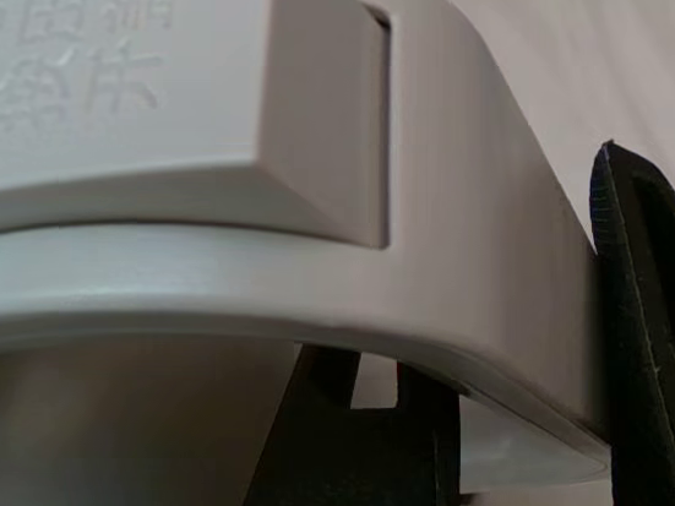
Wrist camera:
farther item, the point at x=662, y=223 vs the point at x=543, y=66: The point at x=543, y=66.
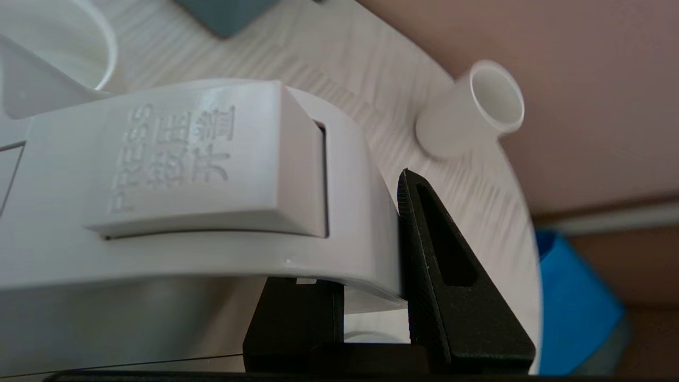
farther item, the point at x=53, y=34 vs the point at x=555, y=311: The point at x=555, y=311.
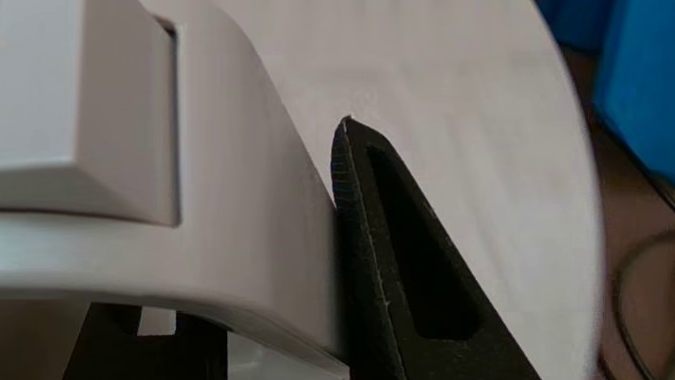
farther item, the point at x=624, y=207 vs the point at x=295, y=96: The point at x=624, y=207.
